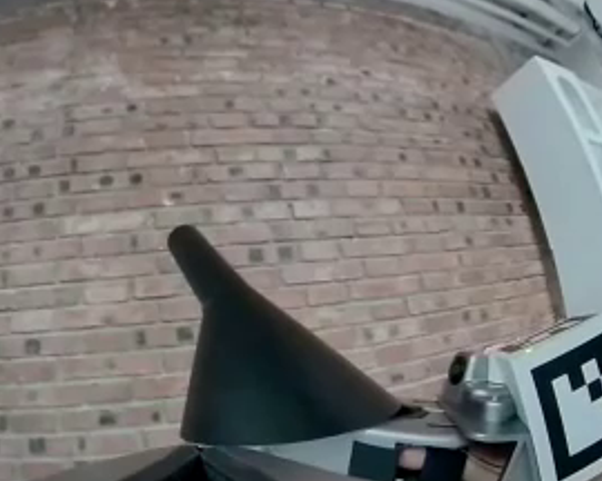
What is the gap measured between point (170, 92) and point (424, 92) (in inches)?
38.17

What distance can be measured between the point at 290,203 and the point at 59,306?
2.135 feet

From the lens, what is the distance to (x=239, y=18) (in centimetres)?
113.8

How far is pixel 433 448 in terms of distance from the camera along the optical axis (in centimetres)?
14.7

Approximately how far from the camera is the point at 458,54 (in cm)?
156.9

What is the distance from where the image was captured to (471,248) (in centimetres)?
113.1

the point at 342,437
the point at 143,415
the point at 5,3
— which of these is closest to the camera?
the point at 342,437

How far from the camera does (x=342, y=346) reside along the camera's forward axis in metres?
0.849

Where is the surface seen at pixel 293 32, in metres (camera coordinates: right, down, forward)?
(0.008, -0.780, 1.200)

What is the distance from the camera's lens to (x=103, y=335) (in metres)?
0.639

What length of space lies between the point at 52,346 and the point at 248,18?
127.3 cm

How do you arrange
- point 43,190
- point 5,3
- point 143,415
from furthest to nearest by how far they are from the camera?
1. point 5,3
2. point 43,190
3. point 143,415

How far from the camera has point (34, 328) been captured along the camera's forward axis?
57.9 centimetres

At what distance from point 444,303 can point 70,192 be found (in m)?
1.095

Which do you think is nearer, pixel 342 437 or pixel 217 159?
pixel 342 437

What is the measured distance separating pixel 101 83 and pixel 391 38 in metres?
1.186

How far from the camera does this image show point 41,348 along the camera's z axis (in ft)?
1.875

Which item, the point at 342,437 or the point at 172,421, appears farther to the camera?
the point at 172,421

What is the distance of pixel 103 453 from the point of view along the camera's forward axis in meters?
0.556

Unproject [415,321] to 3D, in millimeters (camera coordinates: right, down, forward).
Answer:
(328, 220, 955)

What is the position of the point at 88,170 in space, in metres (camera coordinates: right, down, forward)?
(-0.537, -0.199, 0.748)

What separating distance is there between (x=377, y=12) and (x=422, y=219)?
40.90 inches
